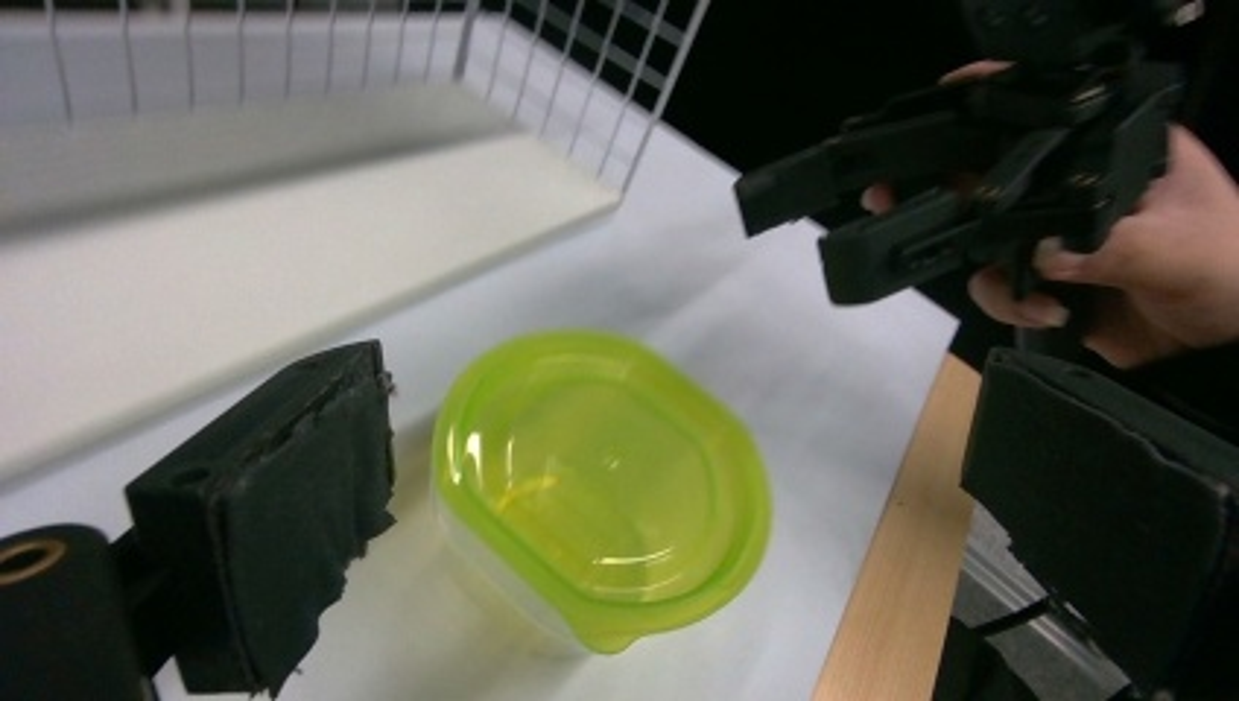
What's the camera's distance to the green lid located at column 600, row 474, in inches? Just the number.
7.7
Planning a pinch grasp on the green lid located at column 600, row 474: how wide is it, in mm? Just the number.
100
